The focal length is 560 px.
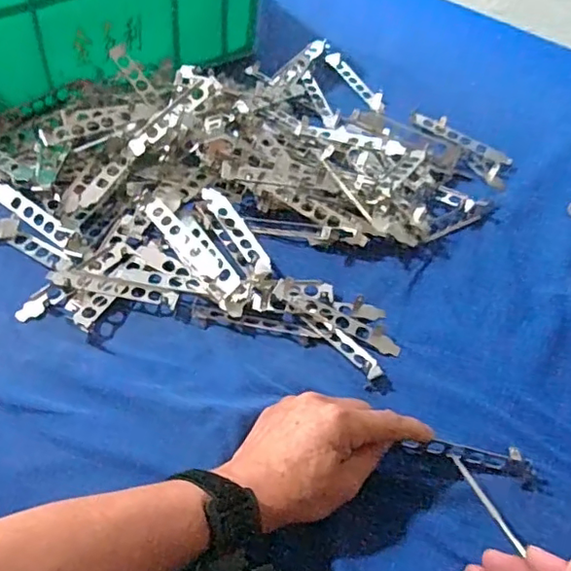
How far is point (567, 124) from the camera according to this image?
2.494ft

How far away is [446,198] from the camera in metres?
0.613

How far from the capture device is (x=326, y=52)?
79.1cm

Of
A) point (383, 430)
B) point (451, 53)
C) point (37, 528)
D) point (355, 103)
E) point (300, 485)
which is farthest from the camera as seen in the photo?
point (451, 53)

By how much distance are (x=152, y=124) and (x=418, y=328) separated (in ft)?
1.118

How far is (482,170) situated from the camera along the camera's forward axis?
66.7 cm

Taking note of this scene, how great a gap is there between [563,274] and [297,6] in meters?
0.542

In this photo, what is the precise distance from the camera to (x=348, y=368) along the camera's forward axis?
1.516ft

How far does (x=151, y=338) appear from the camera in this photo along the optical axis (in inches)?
18.58

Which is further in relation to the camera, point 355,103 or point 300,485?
point 355,103

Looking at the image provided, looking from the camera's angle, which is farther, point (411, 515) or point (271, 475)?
point (411, 515)

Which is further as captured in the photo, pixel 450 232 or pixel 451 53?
pixel 451 53

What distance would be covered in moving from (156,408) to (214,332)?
88mm

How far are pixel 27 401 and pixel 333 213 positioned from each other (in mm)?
328

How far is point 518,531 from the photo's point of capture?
0.393m

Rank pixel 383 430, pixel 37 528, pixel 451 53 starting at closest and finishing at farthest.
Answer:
1. pixel 37 528
2. pixel 383 430
3. pixel 451 53

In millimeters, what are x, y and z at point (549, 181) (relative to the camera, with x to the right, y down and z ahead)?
(286, -109, 671)

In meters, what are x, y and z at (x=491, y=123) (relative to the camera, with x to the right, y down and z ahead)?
(0.248, -0.192, 0.748)

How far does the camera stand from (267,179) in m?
0.568

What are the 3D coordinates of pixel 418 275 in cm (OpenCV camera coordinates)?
(12.4, -0.6, 55.6)

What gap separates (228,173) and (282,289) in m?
0.132

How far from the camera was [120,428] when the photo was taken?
1.360 ft

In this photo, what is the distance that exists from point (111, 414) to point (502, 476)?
298 mm
